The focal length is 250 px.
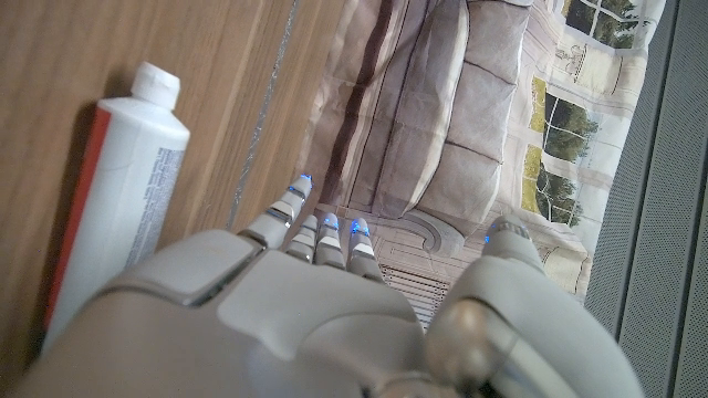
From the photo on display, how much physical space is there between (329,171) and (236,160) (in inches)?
11.50

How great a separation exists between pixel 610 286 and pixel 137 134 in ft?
5.68

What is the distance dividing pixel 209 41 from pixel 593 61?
96.9cm

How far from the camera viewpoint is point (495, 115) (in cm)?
58.9

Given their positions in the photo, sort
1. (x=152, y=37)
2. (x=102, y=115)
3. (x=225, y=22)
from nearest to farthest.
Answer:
1. (x=102, y=115)
2. (x=152, y=37)
3. (x=225, y=22)

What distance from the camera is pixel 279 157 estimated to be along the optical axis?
44.2cm

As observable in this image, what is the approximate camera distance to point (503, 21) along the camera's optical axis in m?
0.60

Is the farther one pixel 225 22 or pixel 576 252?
pixel 576 252

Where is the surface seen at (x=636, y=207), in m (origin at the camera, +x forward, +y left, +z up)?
(1.205, -1.355, 0.003)

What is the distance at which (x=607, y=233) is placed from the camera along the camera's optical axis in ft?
3.94

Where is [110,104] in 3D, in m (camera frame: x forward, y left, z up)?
(0.115, 0.115, 0.044)

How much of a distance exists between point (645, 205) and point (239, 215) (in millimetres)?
1778

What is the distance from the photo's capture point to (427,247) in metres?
0.62

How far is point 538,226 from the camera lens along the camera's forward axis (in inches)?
22.99

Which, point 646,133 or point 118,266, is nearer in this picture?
point 118,266

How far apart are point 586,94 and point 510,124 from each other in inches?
12.10

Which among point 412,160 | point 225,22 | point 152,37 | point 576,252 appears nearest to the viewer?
point 152,37

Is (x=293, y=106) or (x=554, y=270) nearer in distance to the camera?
(x=293, y=106)

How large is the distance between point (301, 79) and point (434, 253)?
18.51 inches

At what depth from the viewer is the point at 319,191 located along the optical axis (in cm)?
56.4

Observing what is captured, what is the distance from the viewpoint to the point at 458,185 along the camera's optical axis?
0.56 meters

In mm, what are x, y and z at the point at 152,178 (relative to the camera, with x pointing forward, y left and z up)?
(128, 106, 14)

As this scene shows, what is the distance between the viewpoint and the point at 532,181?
0.59 meters
